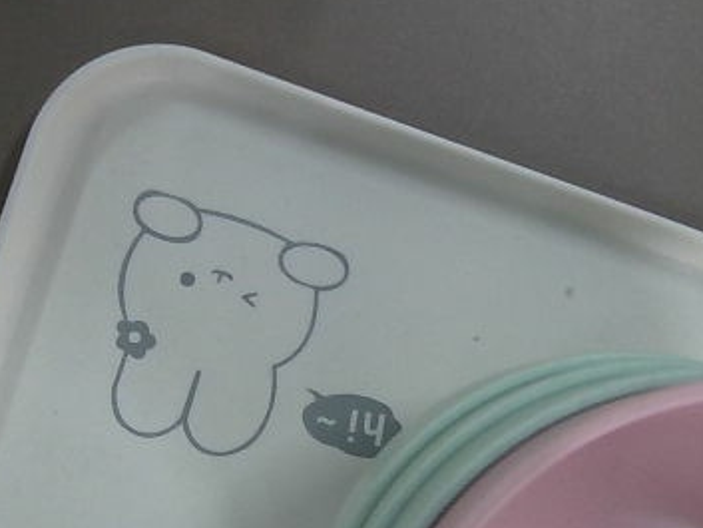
[request] How far apart are the surface at (564, 16) and the surface at (192, 204) in real space, point to point?
[reply] about 0.118 metres
[request] How far is the surface at (564, 16) from where the picture was taken?
[reply] about 0.268 metres
[request] How much is the distance from the surface at (646, 186) to the surface at (678, 226)?
[reply] about 0.015 metres
[request] Judge whether the surface at (224, 327) lies more than 0.1 metres away from the camera. Return a boolean.
[reply] true
[request] Could you estimate how far the surface at (678, 226) is from the camera?
[reply] about 0.265 metres
[request] How much is the distance from the surface at (648, 381) to the surface at (381, 459)?
[reply] about 0.076 metres
[request] Please report the distance between the lens and the surface at (648, 381).
[reply] about 0.256 metres
